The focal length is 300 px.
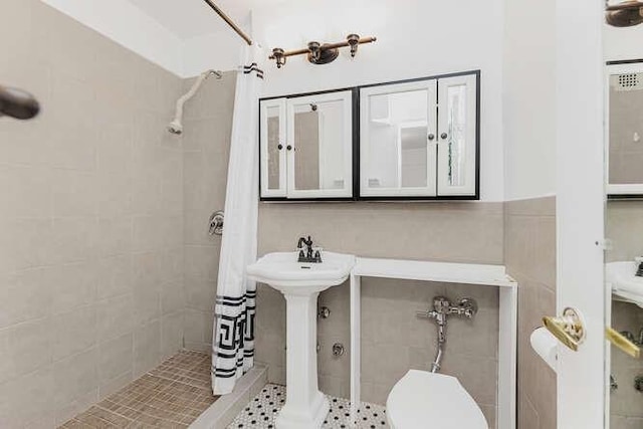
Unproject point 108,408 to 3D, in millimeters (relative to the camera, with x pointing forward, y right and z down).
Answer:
(1655, -1173, 1065)

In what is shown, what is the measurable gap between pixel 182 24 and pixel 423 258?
2248mm

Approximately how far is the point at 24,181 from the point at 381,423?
7.01ft

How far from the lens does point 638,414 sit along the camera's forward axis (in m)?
0.43

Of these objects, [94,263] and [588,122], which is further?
[94,263]

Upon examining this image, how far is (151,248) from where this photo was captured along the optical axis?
2.04 metres

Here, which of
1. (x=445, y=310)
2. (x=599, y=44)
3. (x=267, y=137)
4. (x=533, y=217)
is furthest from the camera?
(x=267, y=137)

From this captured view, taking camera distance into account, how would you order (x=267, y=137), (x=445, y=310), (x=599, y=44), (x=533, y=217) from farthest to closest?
(x=267, y=137) > (x=445, y=310) > (x=533, y=217) > (x=599, y=44)

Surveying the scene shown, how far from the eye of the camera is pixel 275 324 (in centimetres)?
198

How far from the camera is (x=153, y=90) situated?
206 cm

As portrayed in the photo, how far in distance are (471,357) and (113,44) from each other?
106 inches

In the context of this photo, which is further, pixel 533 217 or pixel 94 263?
pixel 94 263

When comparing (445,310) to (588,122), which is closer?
(588,122)

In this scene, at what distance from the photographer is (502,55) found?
150cm

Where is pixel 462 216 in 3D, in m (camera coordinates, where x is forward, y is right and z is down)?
(1.59, 0.74, 0.01)

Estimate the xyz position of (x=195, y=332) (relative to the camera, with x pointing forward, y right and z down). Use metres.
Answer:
(2.25, -0.94, 0.88)

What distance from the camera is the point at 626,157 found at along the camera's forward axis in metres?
0.44

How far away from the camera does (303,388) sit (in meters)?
1.58

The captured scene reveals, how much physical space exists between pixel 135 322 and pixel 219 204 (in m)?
0.92

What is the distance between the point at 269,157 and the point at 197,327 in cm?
139

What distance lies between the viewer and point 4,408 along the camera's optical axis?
1321mm

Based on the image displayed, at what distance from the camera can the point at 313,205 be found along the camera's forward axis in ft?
6.10

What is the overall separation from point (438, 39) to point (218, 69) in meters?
1.49
